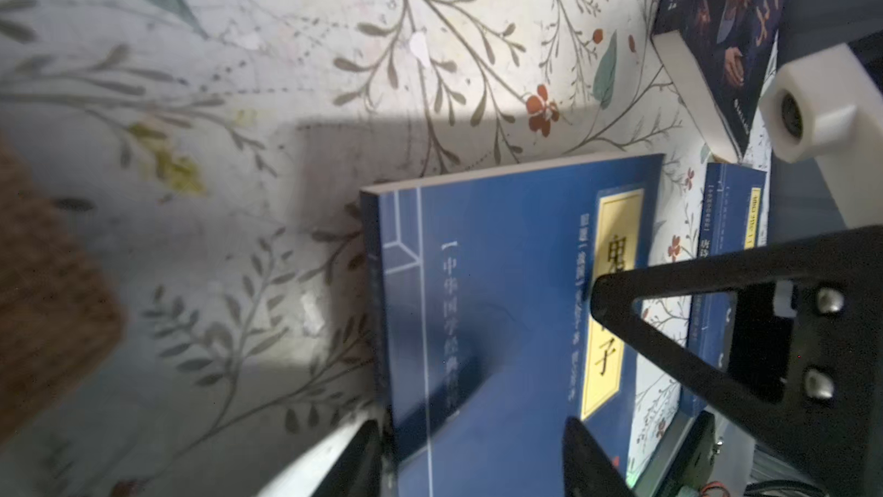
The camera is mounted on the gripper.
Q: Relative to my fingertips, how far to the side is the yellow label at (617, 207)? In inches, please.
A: 2.2 right
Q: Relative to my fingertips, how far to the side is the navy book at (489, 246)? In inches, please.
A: 0.2 right
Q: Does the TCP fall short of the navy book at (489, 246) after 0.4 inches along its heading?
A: Yep.
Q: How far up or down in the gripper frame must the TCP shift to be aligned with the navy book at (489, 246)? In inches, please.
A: 1.6 up
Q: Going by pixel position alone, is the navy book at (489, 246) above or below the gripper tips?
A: Above.
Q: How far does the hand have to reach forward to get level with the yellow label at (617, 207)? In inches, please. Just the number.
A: 2.5
